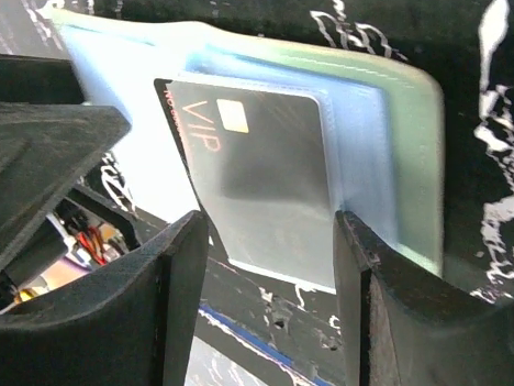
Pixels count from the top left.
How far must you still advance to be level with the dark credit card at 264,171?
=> 12 mm
